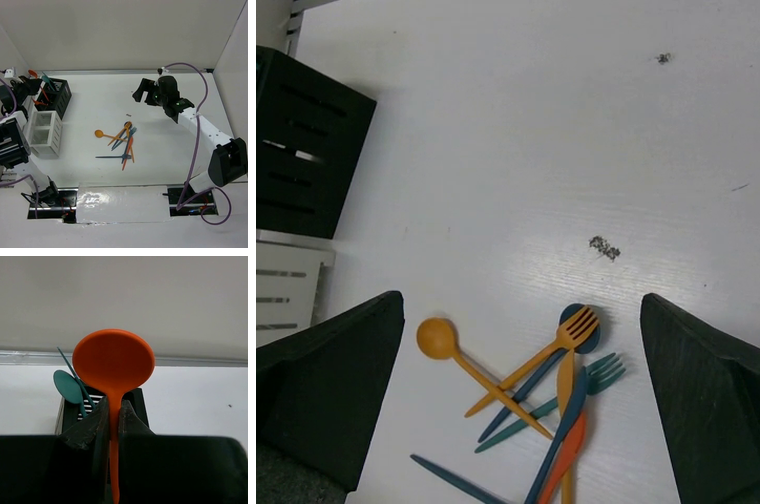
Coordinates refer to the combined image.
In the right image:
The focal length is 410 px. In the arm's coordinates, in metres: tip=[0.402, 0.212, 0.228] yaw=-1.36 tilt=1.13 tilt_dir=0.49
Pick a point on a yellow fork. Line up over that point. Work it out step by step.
Yellow fork: pixel (578, 327)
Where the gripper would land: (662, 314)
Gap right in the picture ≈ -0.068 m
Gap up in the picture ≈ -0.010 m
Picture right, in the arm's axes = (cos(yaw), sin(yaw)) = (cos(-1.36), sin(-1.36)) = (0.209, -0.978)
Picture up, in the arm's axes = (-sin(yaw), cos(yaw)) = (0.978, 0.209)
Move = gap right × picture right + gap up × picture up = -0.068 × (0.209, -0.978) + (-0.010) × (0.978, 0.209) = (-0.024, 0.064) m
Goal = tip + move = (0.402, 0.212) + (-0.024, 0.064) = (0.378, 0.276) m
Length of the move = √((-0.024)² + 0.064²) = 0.068 m
Lined up to begin with (within 0.02 m)? 0.068 ≥ 0.02, so no
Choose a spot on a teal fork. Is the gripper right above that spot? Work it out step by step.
Teal fork: pixel (606, 370)
Where the gripper would land: (662, 314)
Gap right in the picture ≈ -0.047 m
Gap up in the picture ≈ -0.045 m
Picture right, in the arm's axes = (cos(yaw), sin(yaw)) = (cos(-1.36), sin(-1.36)) = (0.209, -0.978)
Picture up, in the arm's axes = (-sin(yaw), cos(yaw)) = (0.978, 0.209)
Move = gap right × picture right + gap up × picture up = -0.047 × (0.209, -0.978) + (-0.045) × (0.978, 0.209) = (-0.054, 0.037) m
Goal = tip + move = (0.402, 0.212) + (-0.054, 0.037) = (0.348, 0.249) m
Length of the move = √((-0.054)² + 0.037²) = 0.065 m
Lined up (within 0.02 m)? 0.065 ≥ 0.02, so no
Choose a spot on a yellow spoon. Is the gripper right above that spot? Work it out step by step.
Yellow spoon: pixel (438, 338)
Where the gripper would land: (662, 314)
Gap right in the picture ≈ -0.224 m
Gap up in the picture ≈ -0.023 m
Picture right, in the arm's axes = (cos(yaw), sin(yaw)) = (cos(-1.36), sin(-1.36)) = (0.209, -0.978)
Picture up, in the arm's axes = (-sin(yaw), cos(yaw)) = (0.978, 0.209)
Move = gap right × picture right + gap up × picture up = -0.224 × (0.209, -0.978) + (-0.023) × (0.978, 0.209) = (-0.069, 0.214) m
Goal = tip + move = (0.402, 0.212) + (-0.069, 0.214) = (0.333, 0.426) m
Length of the move = √((-0.069)² + 0.214²) = 0.225 m
Lined up (within 0.02 m)? 0.225 ≥ 0.02, so no
